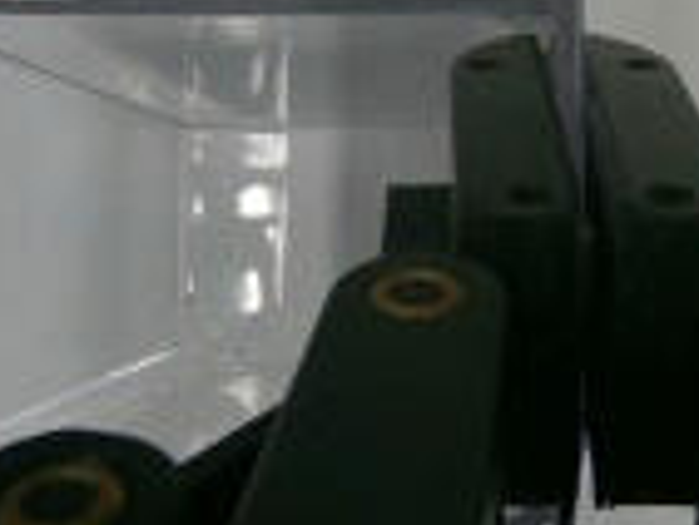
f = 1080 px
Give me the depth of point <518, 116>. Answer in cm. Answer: 9.6 centimetres
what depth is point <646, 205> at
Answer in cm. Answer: 8.0 centimetres
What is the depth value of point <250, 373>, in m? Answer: 0.228 metres
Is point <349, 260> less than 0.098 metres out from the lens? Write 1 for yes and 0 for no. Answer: 0
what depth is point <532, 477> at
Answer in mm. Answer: 85 millimetres
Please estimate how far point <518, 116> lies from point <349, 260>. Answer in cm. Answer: 12.9 centimetres
